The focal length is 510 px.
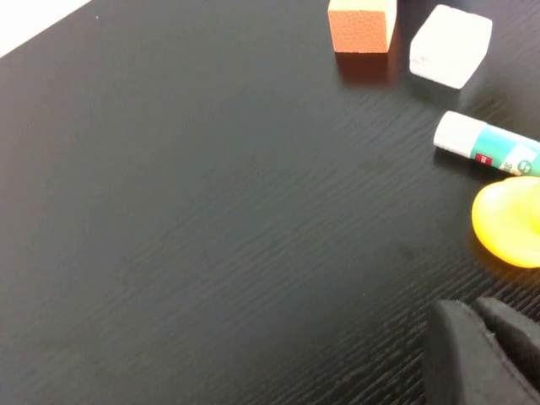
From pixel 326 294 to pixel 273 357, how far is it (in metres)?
0.043

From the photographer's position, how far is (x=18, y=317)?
31.7 cm

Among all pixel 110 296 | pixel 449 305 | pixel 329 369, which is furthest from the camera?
pixel 110 296

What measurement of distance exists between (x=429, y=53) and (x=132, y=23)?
0.262m

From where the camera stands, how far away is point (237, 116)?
357 mm

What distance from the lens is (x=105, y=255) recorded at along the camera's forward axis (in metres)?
0.324

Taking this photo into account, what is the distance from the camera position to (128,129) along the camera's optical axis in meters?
0.379

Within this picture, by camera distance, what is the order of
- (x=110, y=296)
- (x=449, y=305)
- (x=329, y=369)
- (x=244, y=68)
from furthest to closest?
(x=244, y=68)
(x=110, y=296)
(x=329, y=369)
(x=449, y=305)

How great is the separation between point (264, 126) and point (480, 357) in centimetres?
27.4

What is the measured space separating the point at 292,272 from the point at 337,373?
6.0 centimetres

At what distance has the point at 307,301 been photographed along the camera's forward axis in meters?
0.274

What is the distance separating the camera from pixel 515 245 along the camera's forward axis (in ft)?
0.798

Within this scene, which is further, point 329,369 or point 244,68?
point 244,68

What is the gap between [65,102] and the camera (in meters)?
0.413

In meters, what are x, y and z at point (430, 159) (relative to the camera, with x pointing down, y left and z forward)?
(-0.028, -0.092, 0.299)

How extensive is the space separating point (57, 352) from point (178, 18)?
0.280 meters

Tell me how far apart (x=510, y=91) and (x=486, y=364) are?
0.265 meters

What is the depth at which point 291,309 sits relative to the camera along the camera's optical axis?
274mm

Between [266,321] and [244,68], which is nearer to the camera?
[266,321]

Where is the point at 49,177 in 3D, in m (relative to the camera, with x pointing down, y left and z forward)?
(-0.022, 0.161, 0.374)

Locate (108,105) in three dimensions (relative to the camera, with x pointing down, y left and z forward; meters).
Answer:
(-0.079, 0.126, 0.398)

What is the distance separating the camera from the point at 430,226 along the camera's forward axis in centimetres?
27.8

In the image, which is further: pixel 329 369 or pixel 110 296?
pixel 110 296
